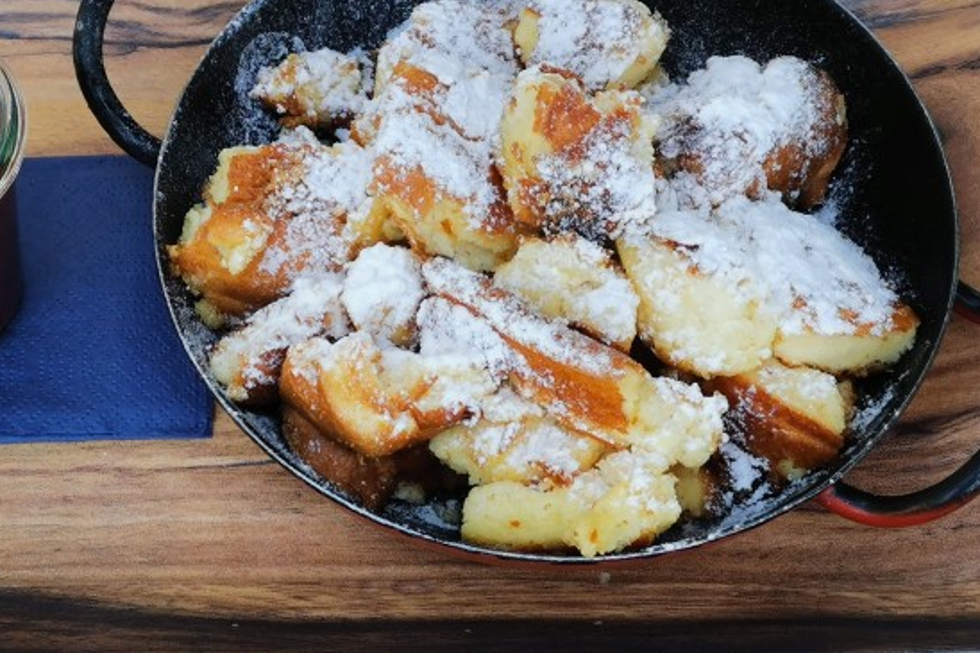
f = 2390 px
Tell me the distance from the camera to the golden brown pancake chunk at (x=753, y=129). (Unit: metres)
The depth is 0.662 meters.
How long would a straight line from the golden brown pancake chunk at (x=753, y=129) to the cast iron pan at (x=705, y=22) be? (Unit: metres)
I get 0.064 meters.
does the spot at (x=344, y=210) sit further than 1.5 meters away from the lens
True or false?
False
